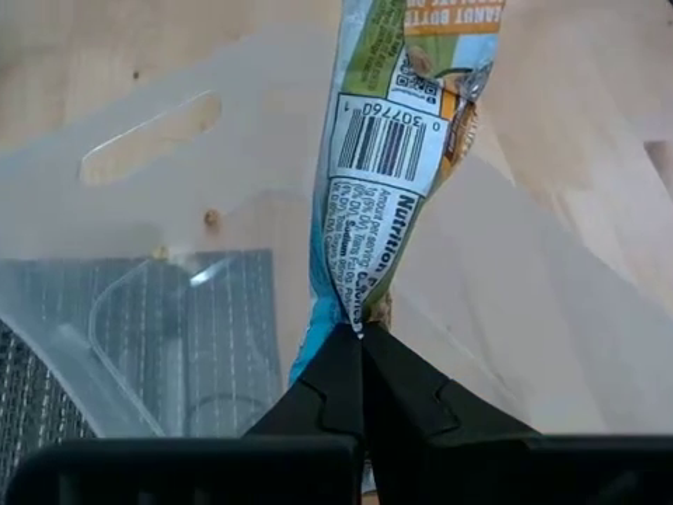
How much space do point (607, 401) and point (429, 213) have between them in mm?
116

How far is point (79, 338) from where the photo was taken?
176 millimetres

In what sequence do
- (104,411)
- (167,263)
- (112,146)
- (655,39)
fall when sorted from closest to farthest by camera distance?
1. (104,411)
2. (167,263)
3. (112,146)
4. (655,39)

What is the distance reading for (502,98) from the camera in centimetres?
28.4

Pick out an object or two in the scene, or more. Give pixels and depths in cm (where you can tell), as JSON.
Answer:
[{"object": "granola bar", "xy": [389, 155], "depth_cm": 9.8}, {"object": "clear bin", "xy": [125, 281]}]

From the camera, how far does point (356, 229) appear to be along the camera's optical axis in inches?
3.87

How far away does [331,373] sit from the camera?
7.7cm

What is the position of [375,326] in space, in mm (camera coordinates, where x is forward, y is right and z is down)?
(101, 8, 16)

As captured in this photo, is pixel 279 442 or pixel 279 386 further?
pixel 279 386

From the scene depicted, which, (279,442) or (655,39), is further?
(655,39)

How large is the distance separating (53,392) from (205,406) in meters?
0.058

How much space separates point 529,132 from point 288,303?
180 mm

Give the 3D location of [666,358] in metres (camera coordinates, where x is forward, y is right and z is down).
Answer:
(0.222, 0.156, 0.050)

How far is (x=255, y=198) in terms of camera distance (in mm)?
219

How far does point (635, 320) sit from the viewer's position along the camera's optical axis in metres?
0.228

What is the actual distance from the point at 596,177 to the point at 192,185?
224 millimetres

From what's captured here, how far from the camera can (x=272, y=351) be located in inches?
7.42

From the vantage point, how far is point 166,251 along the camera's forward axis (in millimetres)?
200
